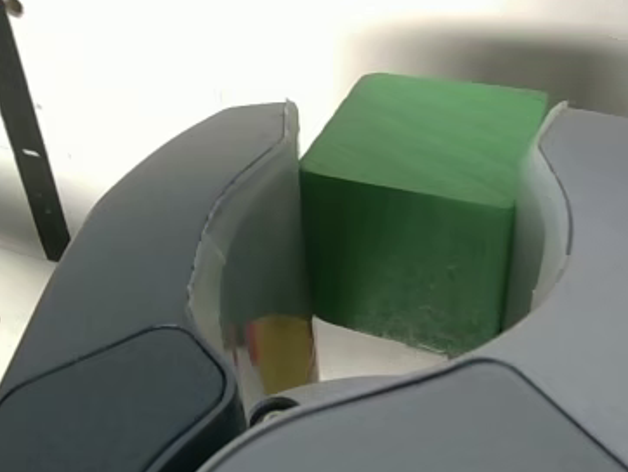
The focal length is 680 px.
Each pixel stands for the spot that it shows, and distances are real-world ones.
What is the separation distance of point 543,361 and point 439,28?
16.7 centimetres

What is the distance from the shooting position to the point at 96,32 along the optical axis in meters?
0.25

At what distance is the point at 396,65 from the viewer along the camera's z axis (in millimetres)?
224

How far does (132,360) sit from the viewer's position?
73 millimetres

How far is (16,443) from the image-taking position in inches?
2.64

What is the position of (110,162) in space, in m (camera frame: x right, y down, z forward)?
(-0.090, -0.033, 0.294)

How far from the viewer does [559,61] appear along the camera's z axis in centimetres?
20.6

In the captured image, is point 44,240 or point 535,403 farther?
point 44,240

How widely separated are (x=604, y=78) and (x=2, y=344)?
0.37 metres

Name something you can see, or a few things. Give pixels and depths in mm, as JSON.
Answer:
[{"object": "green cube", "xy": [424, 210], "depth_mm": 109}]

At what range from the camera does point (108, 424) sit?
0.222 feet

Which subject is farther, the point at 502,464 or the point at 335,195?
the point at 335,195

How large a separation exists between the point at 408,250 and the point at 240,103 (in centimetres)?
15.5

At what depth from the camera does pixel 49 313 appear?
8.0cm

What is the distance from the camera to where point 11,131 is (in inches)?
11.87

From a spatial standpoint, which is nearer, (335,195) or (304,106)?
(335,195)

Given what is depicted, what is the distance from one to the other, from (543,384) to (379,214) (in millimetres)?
54

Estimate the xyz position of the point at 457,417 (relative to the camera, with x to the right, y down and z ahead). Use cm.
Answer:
(1.2, 1.6, 6.0)
